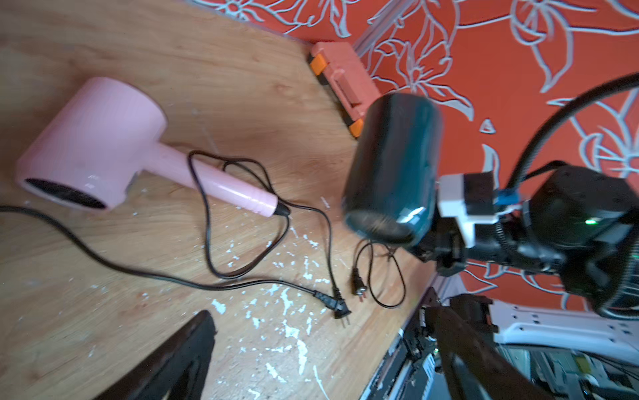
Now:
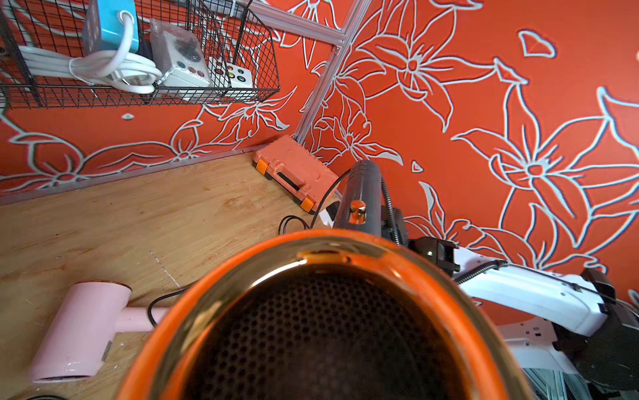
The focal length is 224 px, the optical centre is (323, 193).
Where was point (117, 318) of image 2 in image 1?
[148, 148]
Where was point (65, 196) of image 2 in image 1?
out of view
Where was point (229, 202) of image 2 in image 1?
[278, 87]
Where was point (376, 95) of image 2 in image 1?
[474, 25]
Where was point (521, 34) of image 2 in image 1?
out of view
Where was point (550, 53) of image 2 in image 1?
out of view
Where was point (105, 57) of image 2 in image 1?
out of view
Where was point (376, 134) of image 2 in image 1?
[454, 75]
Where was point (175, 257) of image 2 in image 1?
[215, 118]
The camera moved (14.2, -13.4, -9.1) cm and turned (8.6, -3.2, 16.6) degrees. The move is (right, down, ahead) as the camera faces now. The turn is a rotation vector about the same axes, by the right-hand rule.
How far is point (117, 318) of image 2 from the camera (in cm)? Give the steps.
In image 1: (148, 148)
Lens distortion: small, but non-square pixels can throw off triangulation
Depth by eye: about 34.4 cm
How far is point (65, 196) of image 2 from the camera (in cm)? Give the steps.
In image 1: out of view, so can't triangulate
Depth by eye: about 45.0 cm
